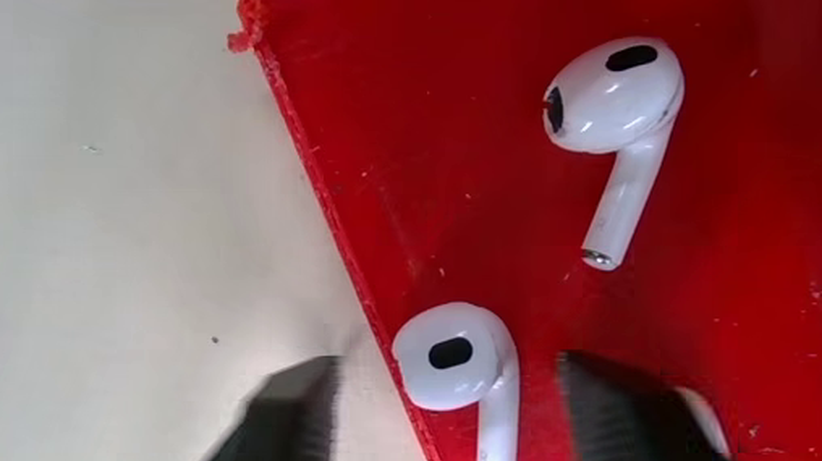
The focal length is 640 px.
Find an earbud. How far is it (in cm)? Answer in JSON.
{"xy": [615, 101], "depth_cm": 8.6}
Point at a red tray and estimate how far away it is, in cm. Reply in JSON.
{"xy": [777, 287], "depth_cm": 10.2}
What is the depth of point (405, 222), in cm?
10.4
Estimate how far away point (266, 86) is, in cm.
9.7
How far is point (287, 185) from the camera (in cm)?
10.2
